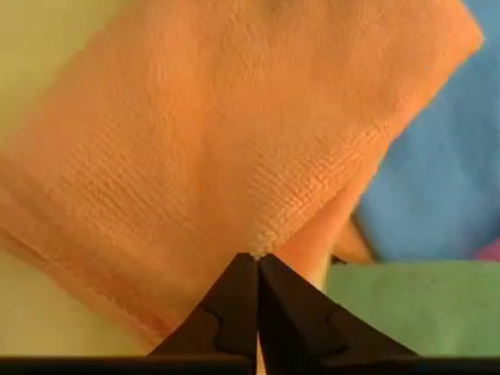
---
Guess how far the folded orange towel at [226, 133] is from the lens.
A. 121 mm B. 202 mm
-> A
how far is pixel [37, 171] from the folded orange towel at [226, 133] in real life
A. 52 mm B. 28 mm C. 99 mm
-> A
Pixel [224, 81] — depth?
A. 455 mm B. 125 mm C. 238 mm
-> B
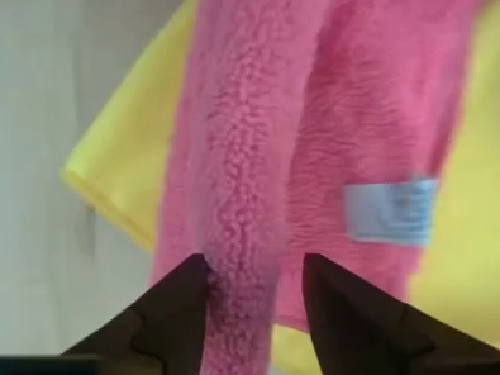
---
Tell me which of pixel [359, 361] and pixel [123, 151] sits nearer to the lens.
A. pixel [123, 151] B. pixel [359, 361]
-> B
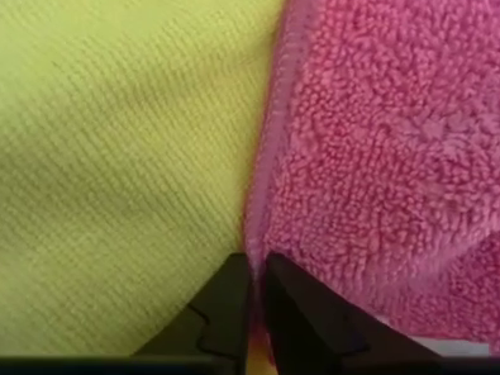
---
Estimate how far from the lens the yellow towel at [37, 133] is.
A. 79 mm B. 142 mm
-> A
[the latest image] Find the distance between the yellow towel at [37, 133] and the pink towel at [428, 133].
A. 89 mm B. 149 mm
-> A
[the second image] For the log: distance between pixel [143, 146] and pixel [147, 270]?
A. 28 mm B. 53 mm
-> B
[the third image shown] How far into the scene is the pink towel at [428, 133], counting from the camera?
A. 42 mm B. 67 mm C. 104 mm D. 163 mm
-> C
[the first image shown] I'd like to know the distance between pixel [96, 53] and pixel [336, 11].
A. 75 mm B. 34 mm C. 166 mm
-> A
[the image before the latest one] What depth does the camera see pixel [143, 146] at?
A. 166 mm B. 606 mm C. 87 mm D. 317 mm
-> A
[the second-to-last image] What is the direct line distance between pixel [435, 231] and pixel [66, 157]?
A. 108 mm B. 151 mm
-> B
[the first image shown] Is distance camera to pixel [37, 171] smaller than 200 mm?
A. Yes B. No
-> A
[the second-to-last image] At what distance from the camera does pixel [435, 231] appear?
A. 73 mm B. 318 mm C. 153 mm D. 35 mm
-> C
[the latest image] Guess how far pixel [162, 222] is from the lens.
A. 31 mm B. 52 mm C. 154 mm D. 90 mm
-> D
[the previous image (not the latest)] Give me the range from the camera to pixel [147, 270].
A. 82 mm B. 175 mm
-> B
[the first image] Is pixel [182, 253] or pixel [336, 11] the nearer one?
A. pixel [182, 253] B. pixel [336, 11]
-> A
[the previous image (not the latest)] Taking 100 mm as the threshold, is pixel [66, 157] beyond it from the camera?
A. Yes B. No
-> A
